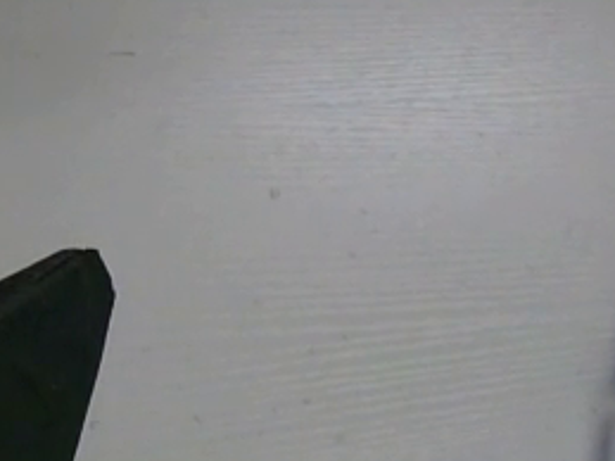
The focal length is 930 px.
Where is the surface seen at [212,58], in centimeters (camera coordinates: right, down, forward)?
(-3.8, -7.1, 38.6)

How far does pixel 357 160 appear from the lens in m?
0.394

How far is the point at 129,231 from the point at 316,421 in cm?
10.6

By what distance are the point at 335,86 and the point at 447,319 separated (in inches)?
4.33

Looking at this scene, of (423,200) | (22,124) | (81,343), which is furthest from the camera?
(423,200)

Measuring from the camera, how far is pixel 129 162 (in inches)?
14.82

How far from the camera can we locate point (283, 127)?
389mm

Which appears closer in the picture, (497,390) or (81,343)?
(81,343)

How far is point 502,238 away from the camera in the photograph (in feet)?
1.324

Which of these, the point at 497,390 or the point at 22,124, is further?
the point at 497,390

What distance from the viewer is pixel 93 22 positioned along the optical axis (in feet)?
1.240

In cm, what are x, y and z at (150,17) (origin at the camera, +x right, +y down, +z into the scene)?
(-6.3, -8.7, 38.2)

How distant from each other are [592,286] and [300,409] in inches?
5.56

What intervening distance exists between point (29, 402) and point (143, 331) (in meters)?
0.247

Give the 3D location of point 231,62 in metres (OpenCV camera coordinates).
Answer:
(-0.031, -0.069, 0.387)

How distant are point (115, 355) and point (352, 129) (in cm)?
13.1

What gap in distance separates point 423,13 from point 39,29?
16.0 centimetres

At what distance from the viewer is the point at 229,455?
1.234 feet

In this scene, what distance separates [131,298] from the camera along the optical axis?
1.224ft

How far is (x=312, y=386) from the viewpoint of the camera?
15.12 inches

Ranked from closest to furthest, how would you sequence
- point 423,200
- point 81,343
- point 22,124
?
point 81,343
point 22,124
point 423,200

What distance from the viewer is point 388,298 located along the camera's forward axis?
1.287 feet
